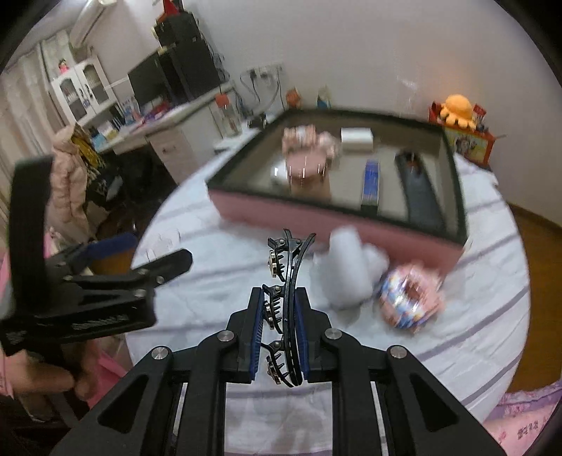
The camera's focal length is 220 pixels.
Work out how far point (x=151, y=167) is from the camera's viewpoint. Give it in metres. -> Approximately 1.53 metres.
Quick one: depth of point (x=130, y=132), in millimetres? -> Around 1077 millimetres.
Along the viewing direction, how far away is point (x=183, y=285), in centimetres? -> Roughly 23 centimetres.
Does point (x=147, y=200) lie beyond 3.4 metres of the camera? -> nope
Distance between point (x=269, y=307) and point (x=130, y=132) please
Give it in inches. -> Around 62 inches.
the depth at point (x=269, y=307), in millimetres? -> Roughly 115 millimetres.
